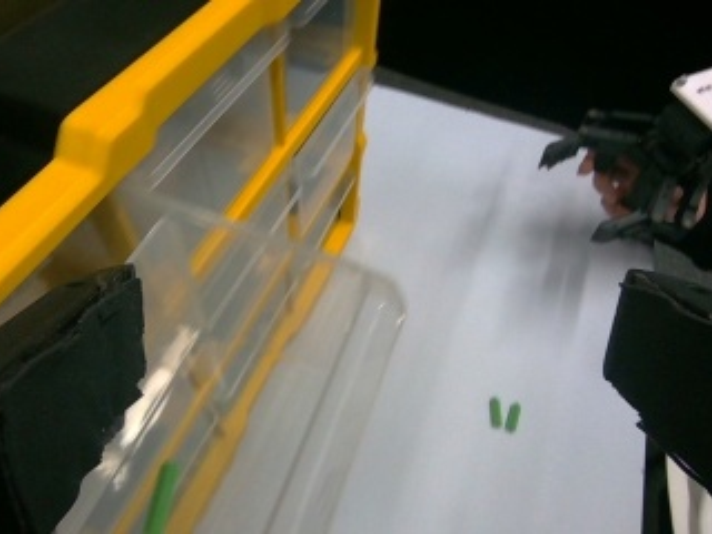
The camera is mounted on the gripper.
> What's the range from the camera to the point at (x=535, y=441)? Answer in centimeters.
41.3 centimeters
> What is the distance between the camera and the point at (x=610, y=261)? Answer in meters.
0.535 meters
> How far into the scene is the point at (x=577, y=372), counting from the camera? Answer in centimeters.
45.4 centimeters
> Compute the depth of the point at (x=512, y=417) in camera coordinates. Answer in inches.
16.5 inches
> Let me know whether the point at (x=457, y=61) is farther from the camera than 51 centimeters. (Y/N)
Y
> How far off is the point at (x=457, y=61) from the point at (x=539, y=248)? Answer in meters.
0.830 meters
